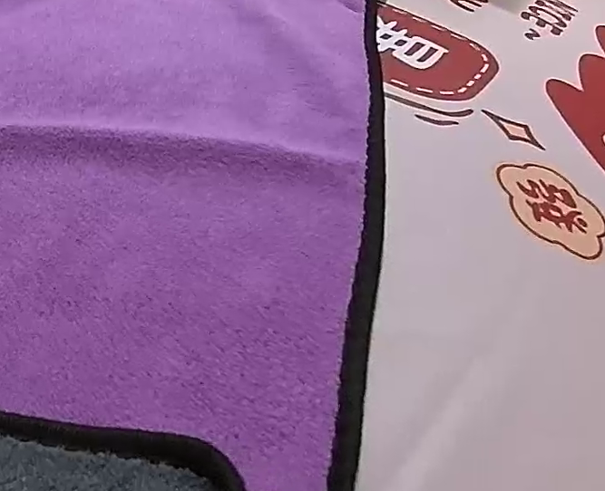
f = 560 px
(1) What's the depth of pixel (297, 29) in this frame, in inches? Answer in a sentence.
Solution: The camera is separated from pixel (297, 29) by 11.5in.
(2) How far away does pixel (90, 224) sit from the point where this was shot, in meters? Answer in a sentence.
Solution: Relative to the camera, pixel (90, 224) sits at a depth of 0.188m.
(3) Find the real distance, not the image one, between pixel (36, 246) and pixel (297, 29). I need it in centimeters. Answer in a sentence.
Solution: The segment joining pixel (36, 246) and pixel (297, 29) has a length of 18.7cm.
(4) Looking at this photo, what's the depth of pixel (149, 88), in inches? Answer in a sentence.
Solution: The camera is separated from pixel (149, 88) by 9.6in.
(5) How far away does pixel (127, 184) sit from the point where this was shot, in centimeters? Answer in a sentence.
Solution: The z-distance from the camera to pixel (127, 184) is 20.2cm.
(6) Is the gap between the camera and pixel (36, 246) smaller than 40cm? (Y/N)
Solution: Y.
